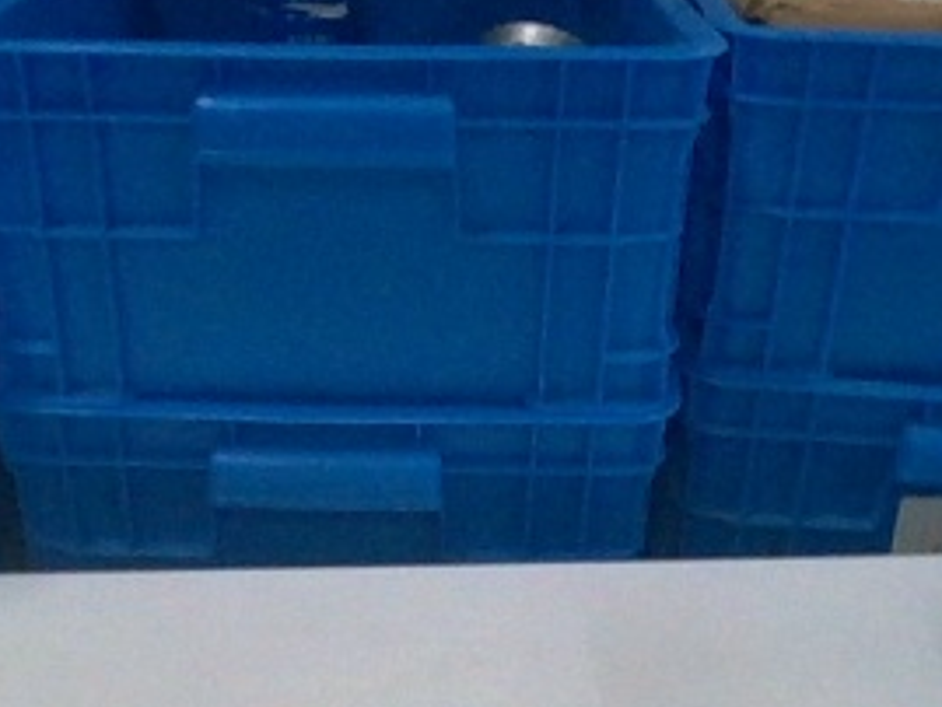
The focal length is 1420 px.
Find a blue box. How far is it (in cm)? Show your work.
Location: (155, 481)
Endpoints: (19, 483), (649, 483)
Size in pixels = 649 - 19 = 630 px
Physical size ≈ 29.0 cm
Depth = focal length · physical size / size in pixels = 1420 · 29.0 / 630 = 65.4 cm
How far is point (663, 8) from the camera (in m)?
0.640
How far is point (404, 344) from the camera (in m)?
0.616
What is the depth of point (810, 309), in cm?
64.9
